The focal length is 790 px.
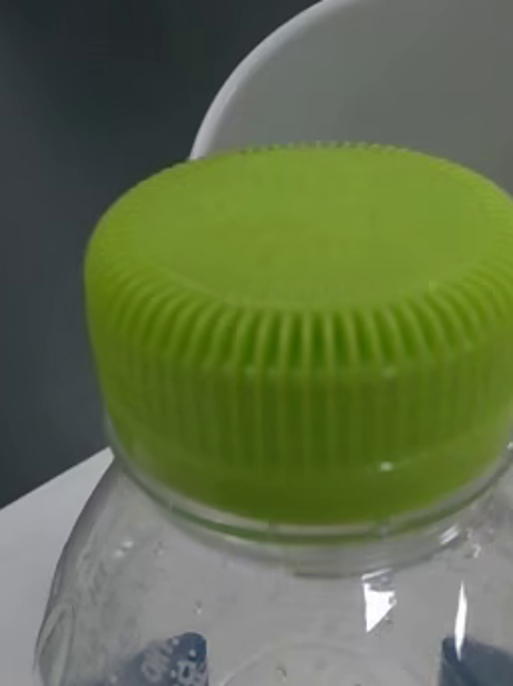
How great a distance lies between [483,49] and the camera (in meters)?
0.328

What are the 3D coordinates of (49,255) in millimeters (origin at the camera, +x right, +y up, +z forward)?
(-344, 142, 1372)

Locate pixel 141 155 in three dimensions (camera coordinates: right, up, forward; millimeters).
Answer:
(-198, 323, 1432)

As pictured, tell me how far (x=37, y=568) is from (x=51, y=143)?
3.676 feet

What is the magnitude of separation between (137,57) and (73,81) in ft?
0.403

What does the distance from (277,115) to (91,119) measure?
1214 millimetres

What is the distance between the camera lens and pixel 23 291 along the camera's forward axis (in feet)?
4.432

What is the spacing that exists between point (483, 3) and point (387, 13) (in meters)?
0.038

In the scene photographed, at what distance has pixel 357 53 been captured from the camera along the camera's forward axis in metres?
0.325

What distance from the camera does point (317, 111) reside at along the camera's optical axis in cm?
33.3

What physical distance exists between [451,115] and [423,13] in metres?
0.048

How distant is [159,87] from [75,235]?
31.9 centimetres

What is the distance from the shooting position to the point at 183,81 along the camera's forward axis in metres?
1.478

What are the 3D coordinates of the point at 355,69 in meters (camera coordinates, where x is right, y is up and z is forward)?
(0.041, 0.111, 0.330)

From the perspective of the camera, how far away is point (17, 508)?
471 mm

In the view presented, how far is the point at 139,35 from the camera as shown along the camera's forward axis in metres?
1.516

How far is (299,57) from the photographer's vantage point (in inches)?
12.30

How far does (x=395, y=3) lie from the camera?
31.5cm
